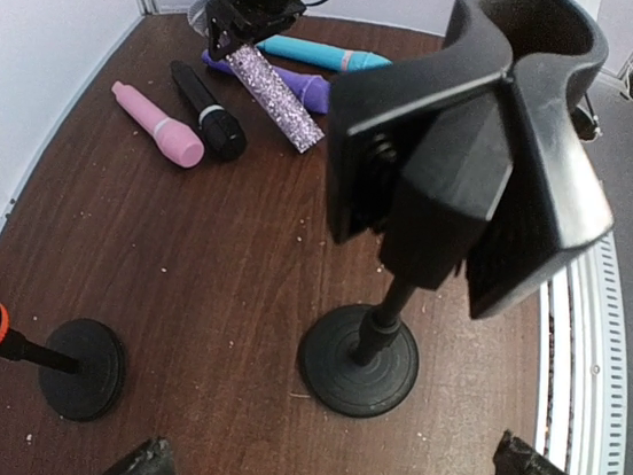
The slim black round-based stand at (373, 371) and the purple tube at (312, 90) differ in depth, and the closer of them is the slim black round-based stand.
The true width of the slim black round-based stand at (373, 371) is 0.110 metres.
